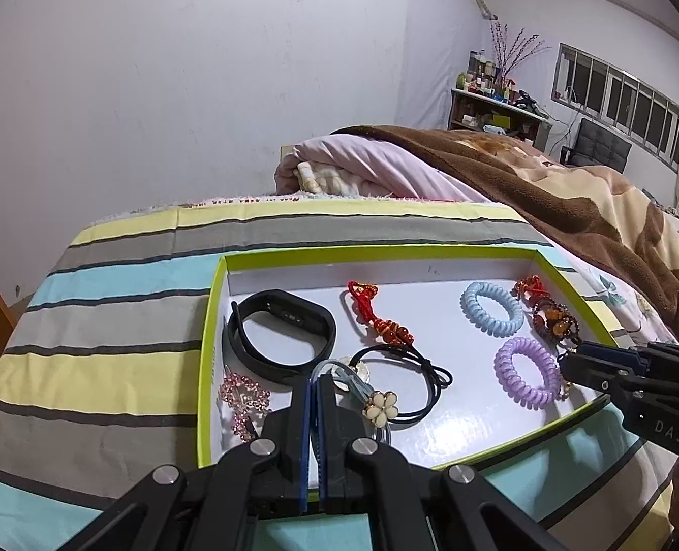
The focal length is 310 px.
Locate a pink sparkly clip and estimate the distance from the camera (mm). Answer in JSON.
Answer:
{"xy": [245, 401], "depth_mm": 144}

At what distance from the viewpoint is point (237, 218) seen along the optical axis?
0.301 m

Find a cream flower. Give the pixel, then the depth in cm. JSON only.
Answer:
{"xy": [379, 407], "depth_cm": 13.5}

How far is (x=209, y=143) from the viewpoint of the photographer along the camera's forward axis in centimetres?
104.4

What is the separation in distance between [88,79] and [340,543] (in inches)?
46.38

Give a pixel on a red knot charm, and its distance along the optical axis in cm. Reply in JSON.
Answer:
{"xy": [362, 303], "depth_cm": 20.6}

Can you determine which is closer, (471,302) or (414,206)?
(471,302)

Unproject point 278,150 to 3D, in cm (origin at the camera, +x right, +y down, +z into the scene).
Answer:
(-25.7, -55.2, 127.8)

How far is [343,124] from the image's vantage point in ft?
4.763

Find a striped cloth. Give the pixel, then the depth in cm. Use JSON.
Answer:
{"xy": [102, 320], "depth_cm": 17.7}

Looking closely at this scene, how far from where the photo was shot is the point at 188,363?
163 mm

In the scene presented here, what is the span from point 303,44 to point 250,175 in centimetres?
63.7

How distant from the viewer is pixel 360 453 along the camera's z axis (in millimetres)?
71

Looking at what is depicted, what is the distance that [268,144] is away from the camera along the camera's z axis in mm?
1226

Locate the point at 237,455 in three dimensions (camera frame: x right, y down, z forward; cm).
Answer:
(-2.6, 4.6, 6.7)

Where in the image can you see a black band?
[280, 341]

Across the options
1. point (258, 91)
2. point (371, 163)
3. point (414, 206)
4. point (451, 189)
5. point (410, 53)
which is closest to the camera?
point (414, 206)

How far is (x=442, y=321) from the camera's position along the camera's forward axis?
21.1 cm

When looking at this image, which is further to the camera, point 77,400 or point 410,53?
point 410,53

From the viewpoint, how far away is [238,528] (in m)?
0.044

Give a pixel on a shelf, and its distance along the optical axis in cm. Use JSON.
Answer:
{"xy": [499, 112], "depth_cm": 192.5}

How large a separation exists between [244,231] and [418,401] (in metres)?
0.210

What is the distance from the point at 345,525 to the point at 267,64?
134.4 cm
